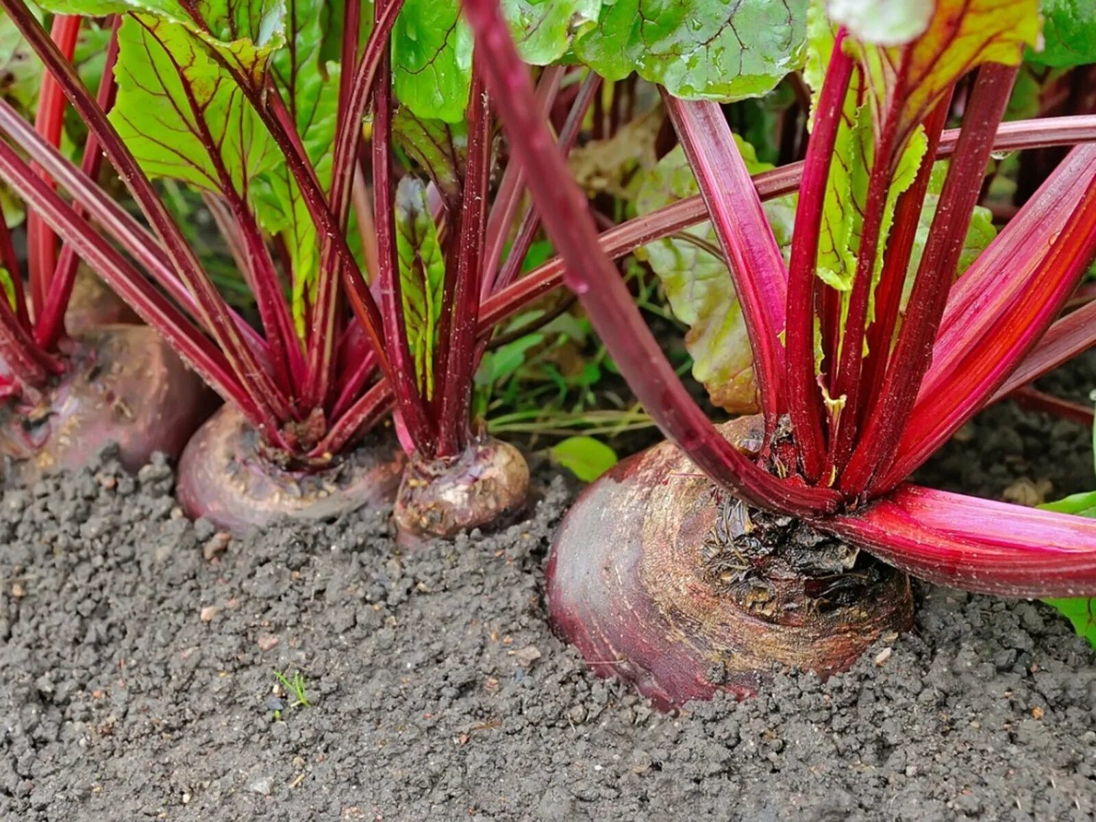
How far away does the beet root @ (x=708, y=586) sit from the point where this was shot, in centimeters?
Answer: 39.8 cm
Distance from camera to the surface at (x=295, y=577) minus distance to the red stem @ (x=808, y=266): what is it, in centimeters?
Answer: 10.0 cm
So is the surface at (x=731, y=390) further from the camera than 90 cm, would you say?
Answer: no
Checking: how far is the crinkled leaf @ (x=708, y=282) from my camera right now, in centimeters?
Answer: 46.6 cm
